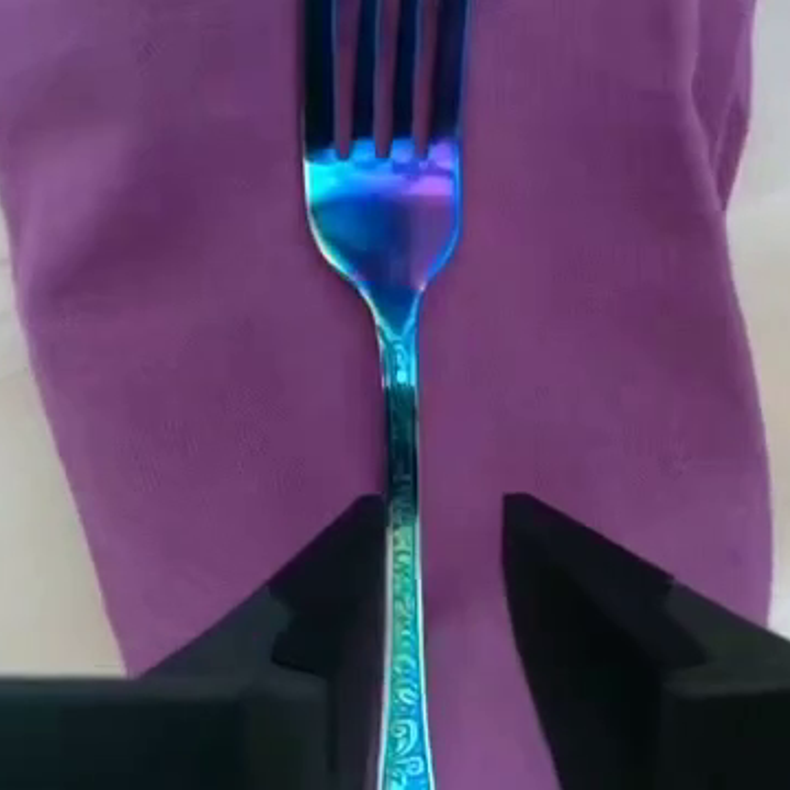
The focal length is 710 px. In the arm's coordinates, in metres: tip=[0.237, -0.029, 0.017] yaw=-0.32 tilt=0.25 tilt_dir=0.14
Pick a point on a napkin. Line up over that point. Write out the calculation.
Napkin: pixel (595, 330)
Where the gripper would land: (422, 494)
Offset right in the picture ≈ 0.031 m
Offset up in the picture ≈ 0.028 m
Picture right, in the arm's axes = (cos(yaw), sin(yaw)) = (cos(-0.32), sin(-0.32)) = (0.949, -0.315)
Picture up, in the arm's axes = (-sin(yaw), cos(yaw)) = (0.315, 0.949)
Move = offset right × picture right + offset up × picture up = 0.031 × (0.949, -0.315) + 0.028 × (0.315, 0.949) = (0.038, 0.017) m
Goal = tip + move = (0.237, -0.029) + (0.038, 0.017) = (0.275, -0.012) m
Length of the move = √(0.038² + 0.017²) = 0.042 m
Already lined up (within 0.02 m)? 0.042 ≥ 0.02, so no
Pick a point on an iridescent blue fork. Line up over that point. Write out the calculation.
Iridescent blue fork: pixel (387, 242)
Where the gripper would land: (422, 494)
Offset right in the picture ≈ -0.007 m
Offset up in the picture ≈ 0.042 m
Picture right, in the arm's axes = (cos(yaw), sin(yaw)) = (cos(-0.32), sin(-0.32)) = (0.949, -0.315)
Picture up, in the arm's axes = (-sin(yaw), cos(yaw)) = (0.315, 0.949)
Move = offset right × picture right + offset up × picture up = -0.007 × (0.949, -0.315) + 0.042 × (0.315, 0.949) = (0.007, 0.042) m
Goal = tip + move = (0.237, -0.029) + (0.007, 0.042) = (0.244, 0.013) m
Length of the move = √(0.007² + 0.042²) = 0.043 m
Already lined up (within 0.02 m)? 0.043 ≥ 0.02, so no
